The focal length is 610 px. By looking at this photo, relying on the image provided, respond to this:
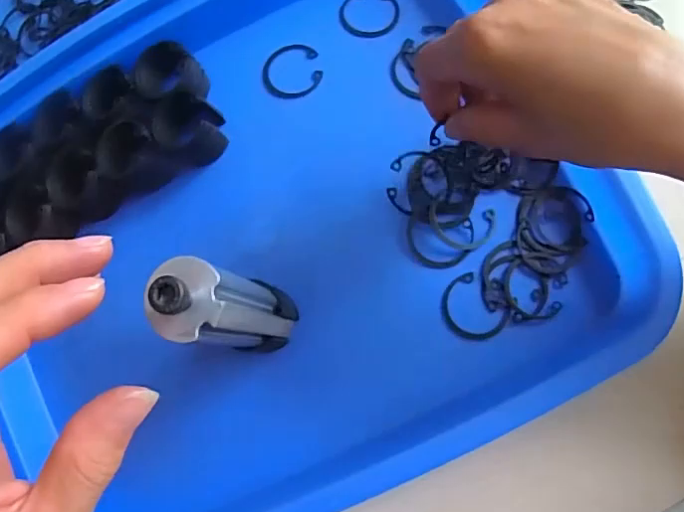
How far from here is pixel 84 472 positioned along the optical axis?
0.503 feet

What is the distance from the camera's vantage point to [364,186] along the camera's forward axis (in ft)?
1.102

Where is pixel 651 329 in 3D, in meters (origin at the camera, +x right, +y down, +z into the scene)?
(0.156, 0.034, 0.278)

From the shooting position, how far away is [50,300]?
5.54 inches

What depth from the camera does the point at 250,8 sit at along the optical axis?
0.368 m

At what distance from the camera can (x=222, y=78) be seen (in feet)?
1.178

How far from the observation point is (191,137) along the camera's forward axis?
33.5 cm

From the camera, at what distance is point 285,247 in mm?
339

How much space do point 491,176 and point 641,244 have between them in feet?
0.292

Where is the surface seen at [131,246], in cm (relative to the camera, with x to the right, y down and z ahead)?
(-12.3, -0.7, 34.4)

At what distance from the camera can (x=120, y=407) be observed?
0.517 ft

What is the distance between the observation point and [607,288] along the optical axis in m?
0.316

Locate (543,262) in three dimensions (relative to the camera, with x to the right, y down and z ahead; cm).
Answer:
(10.9, 0.2, 32.0)
